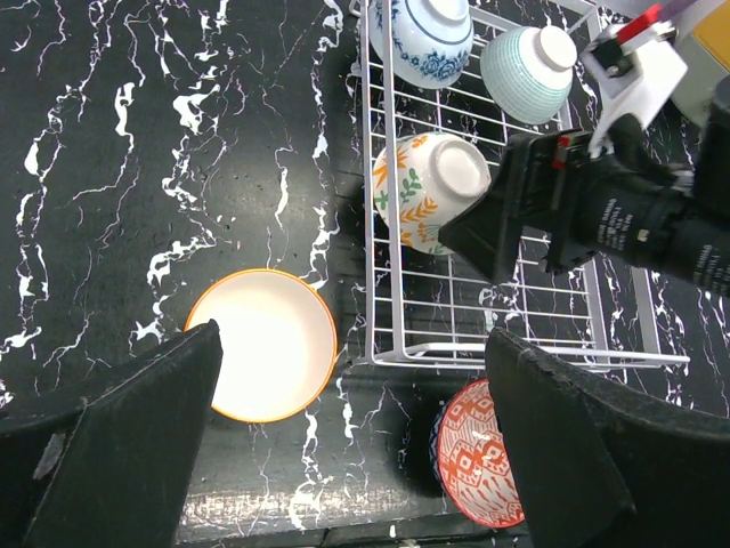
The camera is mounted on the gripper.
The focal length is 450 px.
Depth of the leafy bowl at [432, 192] from the viewer? Answer: 0.367 metres
Which lies at the greater depth: the point at [159, 233] or the point at [480, 296]? Answer: the point at [480, 296]
Would you say the point at [646, 202] lies more than 0.2 metres from where the camera is? Answer: yes
